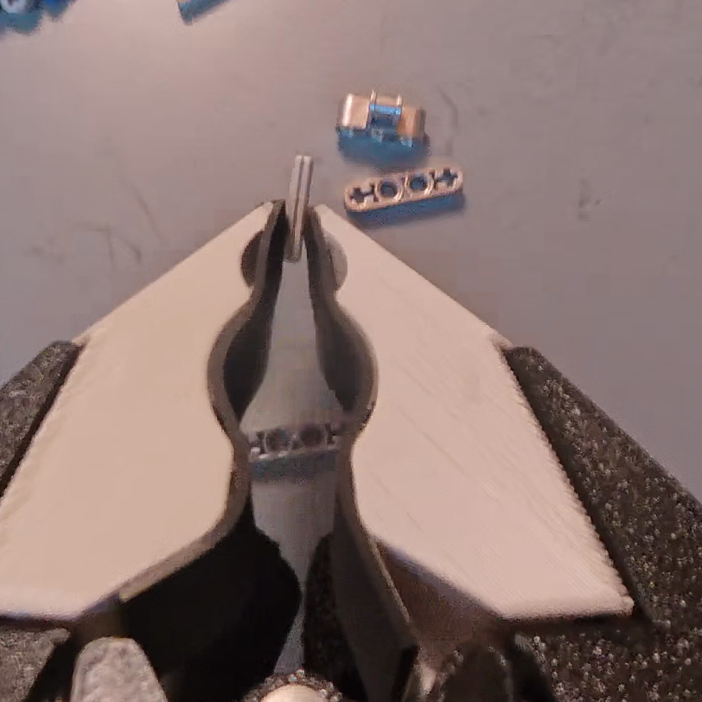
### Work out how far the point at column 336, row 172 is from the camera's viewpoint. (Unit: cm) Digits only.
18.2

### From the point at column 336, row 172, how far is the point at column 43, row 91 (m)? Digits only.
0.082

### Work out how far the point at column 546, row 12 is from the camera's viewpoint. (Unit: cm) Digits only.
19.3

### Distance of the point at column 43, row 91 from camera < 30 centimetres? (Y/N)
Y

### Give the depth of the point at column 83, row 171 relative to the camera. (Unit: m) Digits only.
0.174

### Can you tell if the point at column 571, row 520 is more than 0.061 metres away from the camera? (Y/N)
Y

